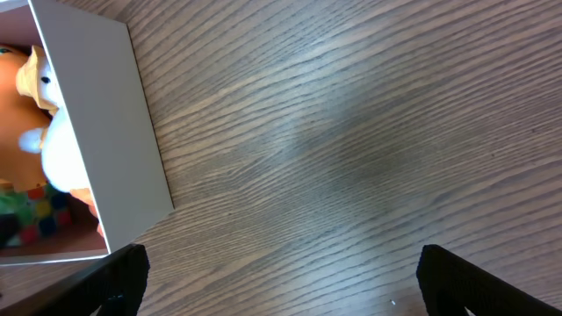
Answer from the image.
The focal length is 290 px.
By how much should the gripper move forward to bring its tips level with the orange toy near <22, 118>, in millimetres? The gripper's remaining advance to be level with the orange toy near <22, 118> is 175 millimetres.
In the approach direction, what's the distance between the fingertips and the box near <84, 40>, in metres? The box near <84, 40> lies ahead of the gripper tips, along the gripper axis, by 0.156 metres.
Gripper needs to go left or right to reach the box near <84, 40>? Relative to my fingers, the box near <84, 40> is on my left.
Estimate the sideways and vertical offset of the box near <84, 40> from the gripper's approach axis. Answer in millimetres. The sideways and vertical offset from the gripper's axis to the box near <84, 40> is 147 millimetres left and 63 millimetres up.
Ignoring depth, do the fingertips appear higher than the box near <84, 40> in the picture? No.
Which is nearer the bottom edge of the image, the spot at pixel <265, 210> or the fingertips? The fingertips are nearer the bottom of the image than the spot at pixel <265, 210>.
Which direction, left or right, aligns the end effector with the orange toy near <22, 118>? Relative to the gripper, the orange toy near <22, 118> is on the left.
